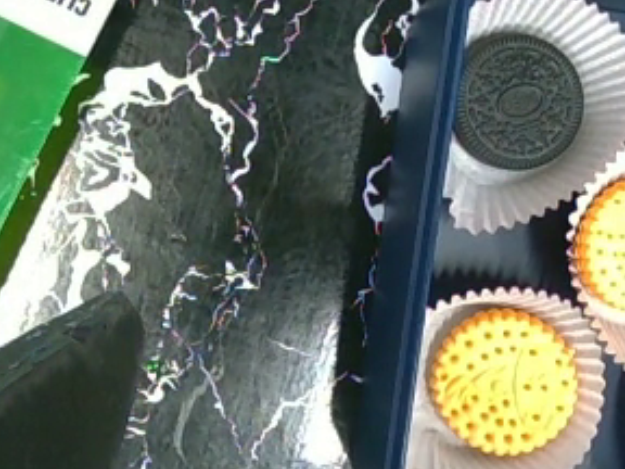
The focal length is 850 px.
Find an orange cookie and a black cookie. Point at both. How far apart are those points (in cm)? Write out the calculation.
Orange cookie: at (502, 374), depth: about 28.1 cm
Black cookie: at (521, 90), depth: about 28.1 cm
Difference in the image plane: about 9.5 cm
Depth difference = 28.1 - 28.1 = 0.0 cm
Straight-line distance = sqrt(difference in the image plane^2 + depth difference^2) = sqrt(9.5^2 + 0.0^2) = 9.5 cm
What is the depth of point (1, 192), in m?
0.24
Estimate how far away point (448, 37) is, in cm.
23.8
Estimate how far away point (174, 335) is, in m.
0.28
